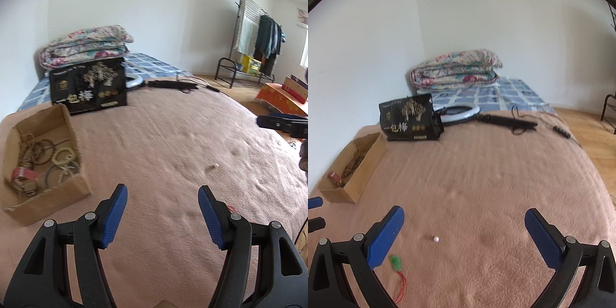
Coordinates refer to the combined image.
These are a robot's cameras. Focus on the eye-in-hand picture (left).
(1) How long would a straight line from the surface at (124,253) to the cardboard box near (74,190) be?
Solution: 11.4 centimetres.
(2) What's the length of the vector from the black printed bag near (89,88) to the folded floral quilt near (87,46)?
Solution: 80.5 centimetres.
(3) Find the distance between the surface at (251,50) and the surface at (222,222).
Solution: 249.6 centimetres.
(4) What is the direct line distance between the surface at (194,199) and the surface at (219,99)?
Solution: 45.9 centimetres.
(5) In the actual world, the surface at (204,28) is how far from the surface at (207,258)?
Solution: 230.6 centimetres.
